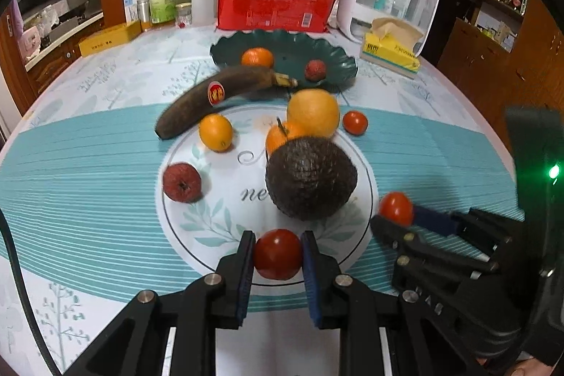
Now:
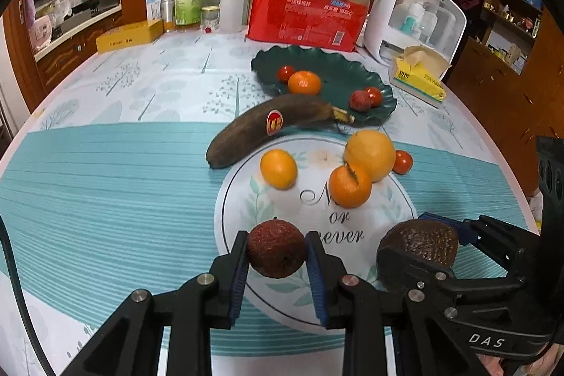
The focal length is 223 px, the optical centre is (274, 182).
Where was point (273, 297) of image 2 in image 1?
[202, 252]
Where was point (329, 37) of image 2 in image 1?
[298, 20]
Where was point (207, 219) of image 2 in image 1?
[152, 182]
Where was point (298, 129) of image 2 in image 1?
[247, 100]
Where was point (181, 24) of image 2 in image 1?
[157, 22]
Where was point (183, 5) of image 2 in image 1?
[157, 4]
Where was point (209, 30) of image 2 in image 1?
[183, 25]
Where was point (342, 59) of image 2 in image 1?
[306, 37]
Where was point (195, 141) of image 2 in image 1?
[152, 119]
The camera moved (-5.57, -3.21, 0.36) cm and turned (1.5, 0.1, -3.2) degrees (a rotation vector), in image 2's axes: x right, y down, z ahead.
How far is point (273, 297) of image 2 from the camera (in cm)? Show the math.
Same point in image 1: (202, 252)
Lens distortion: too large to triangulate
Estimated depth ≈ 14.4 cm
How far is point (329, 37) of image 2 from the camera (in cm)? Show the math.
Same point in image 1: (298, 20)
Lens distortion: too large to triangulate
Estimated depth ≈ 45.0 cm
